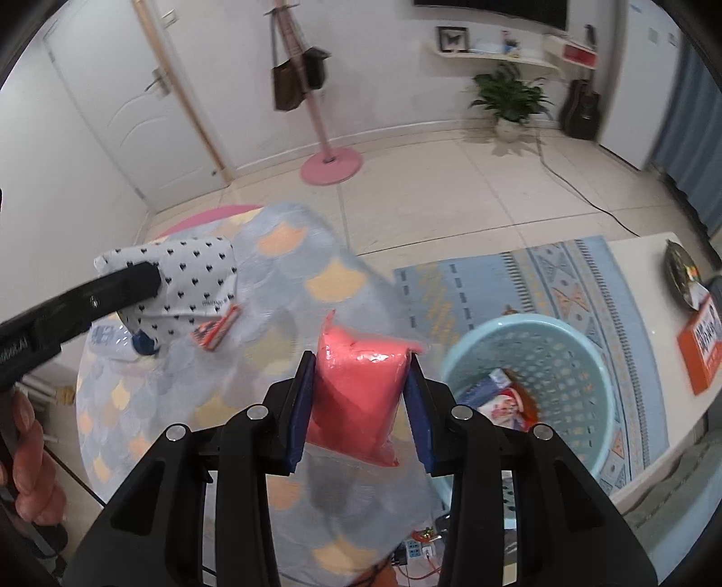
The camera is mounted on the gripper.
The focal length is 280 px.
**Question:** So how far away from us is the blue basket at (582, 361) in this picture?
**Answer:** 28.3 cm

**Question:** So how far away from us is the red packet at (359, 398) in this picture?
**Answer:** 10.3 cm

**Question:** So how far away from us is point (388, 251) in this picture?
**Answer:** 119.2 cm

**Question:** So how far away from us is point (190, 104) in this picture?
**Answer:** 114.7 cm

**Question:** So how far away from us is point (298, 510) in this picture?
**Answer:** 18.5 cm

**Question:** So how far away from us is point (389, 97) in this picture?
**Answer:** 137.5 cm

